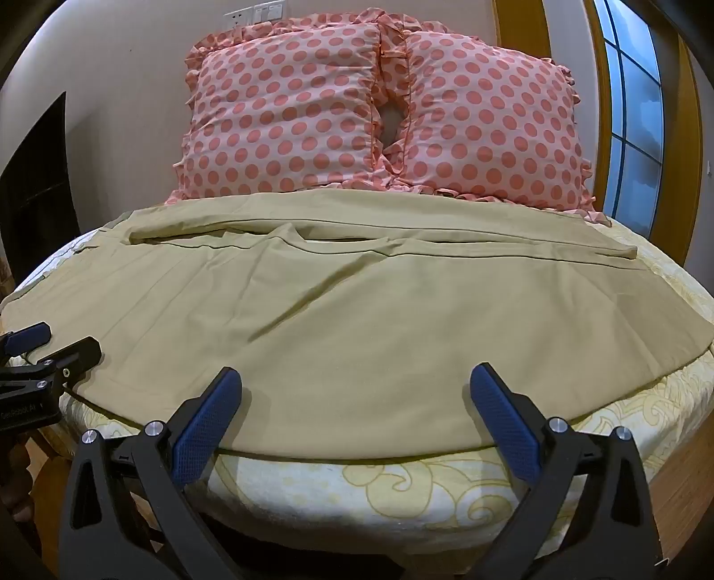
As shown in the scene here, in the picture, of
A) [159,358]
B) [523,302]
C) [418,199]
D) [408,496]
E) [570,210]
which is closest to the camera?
[408,496]

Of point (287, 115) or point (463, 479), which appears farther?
point (287, 115)

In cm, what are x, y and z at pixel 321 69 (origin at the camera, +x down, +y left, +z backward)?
(-43.1, 6.7, -40.3)

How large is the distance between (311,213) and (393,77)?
424 millimetres

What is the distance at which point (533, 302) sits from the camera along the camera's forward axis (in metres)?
0.16

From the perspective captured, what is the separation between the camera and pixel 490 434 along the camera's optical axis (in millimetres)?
88

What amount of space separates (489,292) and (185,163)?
0.61 m

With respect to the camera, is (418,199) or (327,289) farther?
(418,199)

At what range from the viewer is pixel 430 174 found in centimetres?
43.8

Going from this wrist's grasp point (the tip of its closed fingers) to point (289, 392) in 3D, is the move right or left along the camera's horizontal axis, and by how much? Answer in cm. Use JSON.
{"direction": "left", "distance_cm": 3.0}

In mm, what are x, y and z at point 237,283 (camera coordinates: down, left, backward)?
(-6, 82, -179)

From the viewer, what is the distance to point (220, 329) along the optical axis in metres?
0.14

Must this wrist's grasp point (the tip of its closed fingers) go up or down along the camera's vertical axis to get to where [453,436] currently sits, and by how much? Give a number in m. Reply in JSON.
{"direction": "down", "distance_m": 0.019}

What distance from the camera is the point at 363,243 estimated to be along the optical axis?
24.1 centimetres

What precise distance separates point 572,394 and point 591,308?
9.4 centimetres

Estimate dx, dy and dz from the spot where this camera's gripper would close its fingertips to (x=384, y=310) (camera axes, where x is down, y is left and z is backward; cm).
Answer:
(-2.5, -1.6, -3.3)

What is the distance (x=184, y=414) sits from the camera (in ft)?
0.23

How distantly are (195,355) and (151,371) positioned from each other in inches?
1.13

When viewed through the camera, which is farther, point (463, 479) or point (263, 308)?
point (263, 308)

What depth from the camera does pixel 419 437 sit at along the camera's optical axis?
3.61 inches

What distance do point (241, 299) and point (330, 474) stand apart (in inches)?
4.70

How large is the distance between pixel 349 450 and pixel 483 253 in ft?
0.68

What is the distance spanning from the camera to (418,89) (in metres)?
0.42

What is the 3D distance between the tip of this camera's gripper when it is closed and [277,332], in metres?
0.05

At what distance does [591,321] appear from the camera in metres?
0.14

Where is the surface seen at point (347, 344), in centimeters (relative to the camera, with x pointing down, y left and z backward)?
(2.7, 0.4, -13.8)

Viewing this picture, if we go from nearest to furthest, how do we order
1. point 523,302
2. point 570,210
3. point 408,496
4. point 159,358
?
point 408,496
point 159,358
point 523,302
point 570,210
